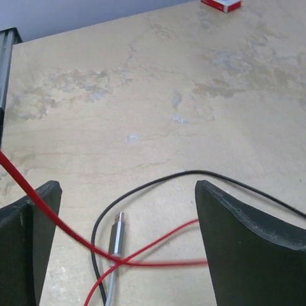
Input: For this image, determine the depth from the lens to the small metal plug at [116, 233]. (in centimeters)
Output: 27
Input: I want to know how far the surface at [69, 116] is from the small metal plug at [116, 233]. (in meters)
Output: 0.21
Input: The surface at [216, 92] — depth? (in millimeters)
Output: 410
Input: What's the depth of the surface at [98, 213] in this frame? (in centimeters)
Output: 30
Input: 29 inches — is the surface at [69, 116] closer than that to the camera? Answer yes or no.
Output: yes
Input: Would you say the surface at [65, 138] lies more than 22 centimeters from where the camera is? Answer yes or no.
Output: yes
